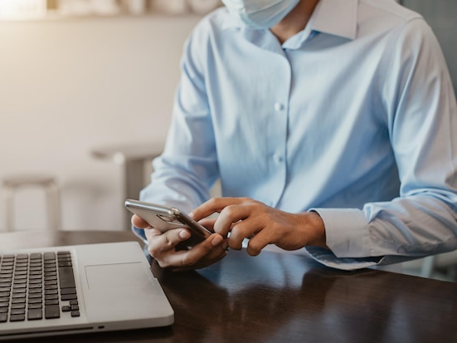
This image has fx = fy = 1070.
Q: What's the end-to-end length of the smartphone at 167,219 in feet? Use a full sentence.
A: The longest measurement of the smartphone at 167,219 is around 0.5 feet.
